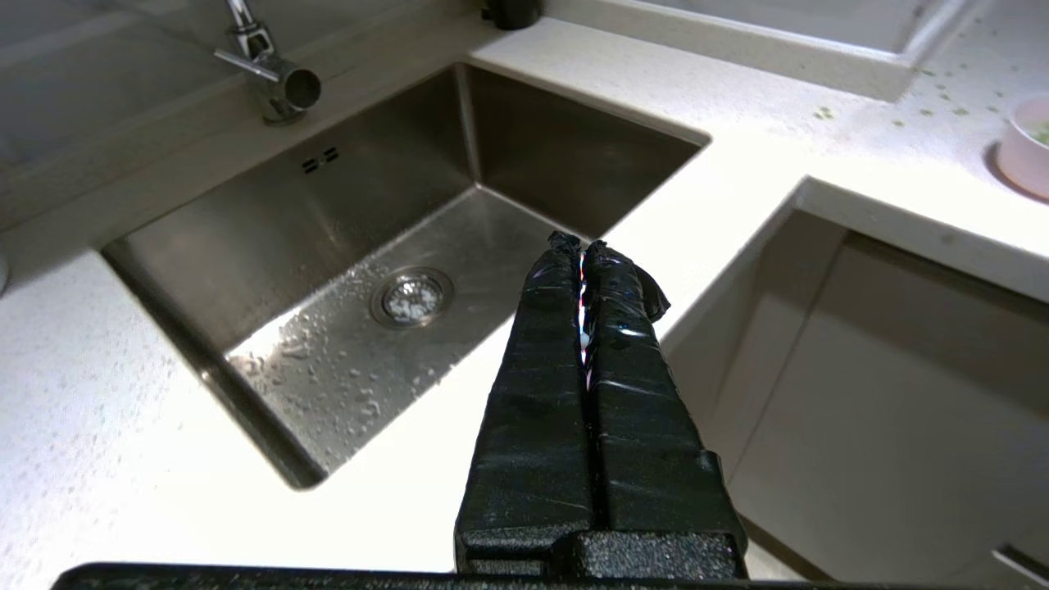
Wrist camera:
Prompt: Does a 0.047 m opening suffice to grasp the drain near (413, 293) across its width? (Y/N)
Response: N

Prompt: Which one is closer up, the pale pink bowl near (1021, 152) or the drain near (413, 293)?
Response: pale pink bowl

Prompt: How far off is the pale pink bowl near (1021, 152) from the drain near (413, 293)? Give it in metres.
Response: 0.663

